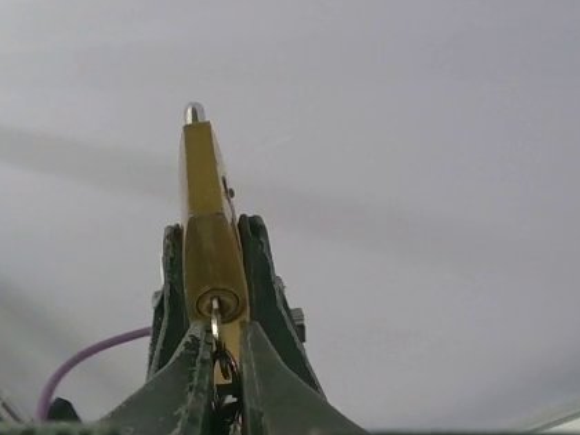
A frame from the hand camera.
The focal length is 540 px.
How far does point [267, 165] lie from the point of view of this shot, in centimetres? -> 68.9 centimetres.
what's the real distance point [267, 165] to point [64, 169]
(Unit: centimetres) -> 26.3 centimetres.
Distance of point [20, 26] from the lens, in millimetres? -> 626 millimetres.
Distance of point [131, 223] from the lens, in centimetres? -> 70.6 centimetres.
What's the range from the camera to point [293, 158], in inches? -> 27.1 inches.
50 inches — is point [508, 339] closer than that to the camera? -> Yes.
